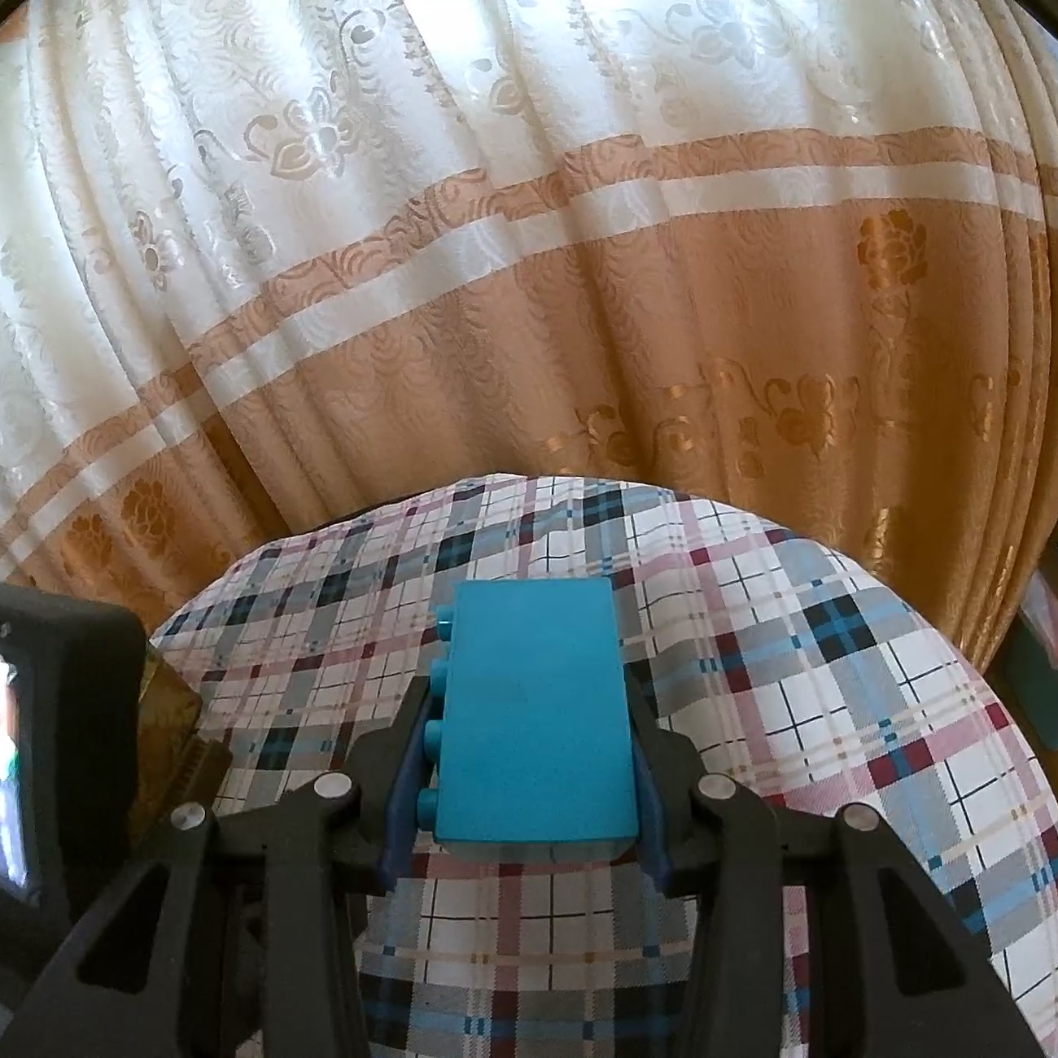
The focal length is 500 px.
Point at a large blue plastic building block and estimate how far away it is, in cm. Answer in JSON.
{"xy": [530, 744], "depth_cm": 9.3}
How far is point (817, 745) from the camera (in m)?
0.123
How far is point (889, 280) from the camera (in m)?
0.317
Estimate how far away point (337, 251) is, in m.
0.276
